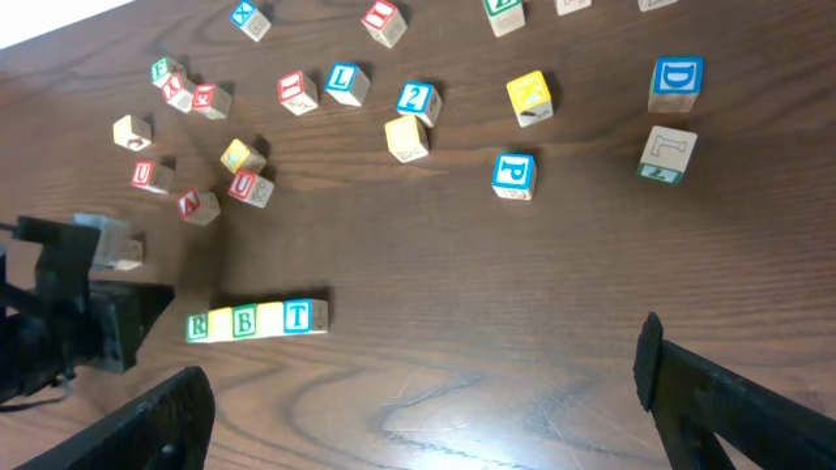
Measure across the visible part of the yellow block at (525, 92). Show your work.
Physical size ~ 2.9 cm
Opposite edges: (511, 98), (545, 84)
Apparent size = sqrt((545 - 511)**2 + (98 - 84)**2) = 37 px
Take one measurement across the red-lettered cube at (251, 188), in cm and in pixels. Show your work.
Physical size ~ 4.1 cm
Opposite edges: (233, 180), (269, 196)
Apparent size = sqrt((269 - 233)**2 + (196 - 180)**2) = 39 px
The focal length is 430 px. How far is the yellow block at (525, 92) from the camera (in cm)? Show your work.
Depth = focal length * physical size / apparent size = 430 * 2.9 / 37 = 33.7 cm
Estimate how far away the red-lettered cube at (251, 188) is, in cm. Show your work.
Depth = focal length * physical size / apparent size = 430 * 4.1 / 39 = 45.2 cm
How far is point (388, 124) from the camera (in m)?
0.395
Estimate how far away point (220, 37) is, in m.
0.555
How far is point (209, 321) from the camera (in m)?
0.419
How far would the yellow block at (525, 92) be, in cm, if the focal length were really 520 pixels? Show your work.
Depth = focal length * physical size / apparent size = 520 * 2.9 / 37 = 40.8 cm
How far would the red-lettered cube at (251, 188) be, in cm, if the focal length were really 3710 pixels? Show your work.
Depth = focal length * physical size / apparent size = 3710 * 4.1 / 39 = 390.0 cm
